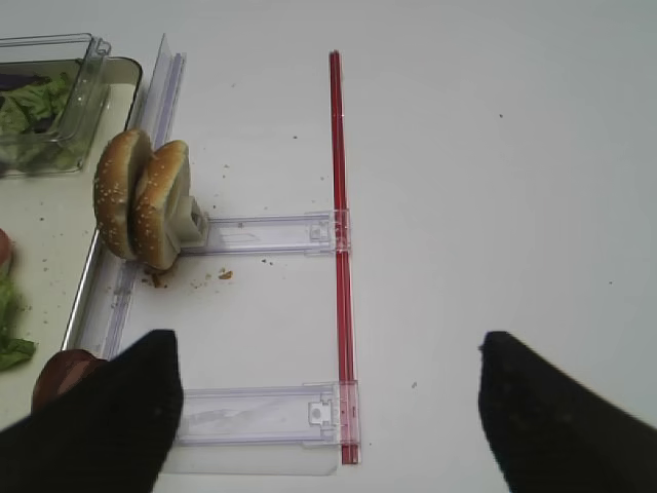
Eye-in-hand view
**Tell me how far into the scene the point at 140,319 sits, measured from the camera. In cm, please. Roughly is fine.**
Around 36 cm.

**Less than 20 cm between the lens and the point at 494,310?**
No.

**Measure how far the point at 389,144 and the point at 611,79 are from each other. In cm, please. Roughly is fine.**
Around 23 cm.

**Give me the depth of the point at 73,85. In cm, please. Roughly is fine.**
Around 44 cm.

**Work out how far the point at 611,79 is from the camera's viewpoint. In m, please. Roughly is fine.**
Around 0.49 m.

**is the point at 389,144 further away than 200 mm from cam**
Yes.

